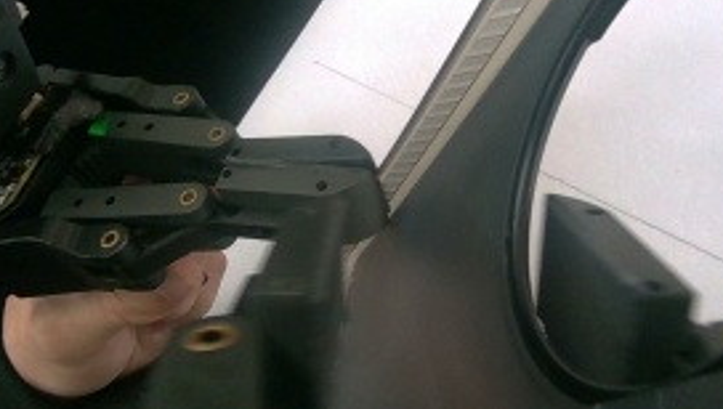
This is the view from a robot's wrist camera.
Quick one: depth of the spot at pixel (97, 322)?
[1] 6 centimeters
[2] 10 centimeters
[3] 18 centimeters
[3] 18 centimeters
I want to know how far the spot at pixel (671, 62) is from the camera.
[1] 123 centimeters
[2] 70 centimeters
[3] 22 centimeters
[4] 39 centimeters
[3] 22 centimeters
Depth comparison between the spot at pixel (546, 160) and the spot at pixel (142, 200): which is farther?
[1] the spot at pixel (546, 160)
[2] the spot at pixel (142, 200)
[1] the spot at pixel (546, 160)
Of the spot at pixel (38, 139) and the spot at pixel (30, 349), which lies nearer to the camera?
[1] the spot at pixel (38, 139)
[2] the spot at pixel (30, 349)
[1] the spot at pixel (38, 139)
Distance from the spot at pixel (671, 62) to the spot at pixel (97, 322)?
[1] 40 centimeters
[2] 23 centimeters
[2] 23 centimeters
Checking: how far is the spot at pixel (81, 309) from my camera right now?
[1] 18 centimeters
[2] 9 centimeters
[1] 18 centimeters
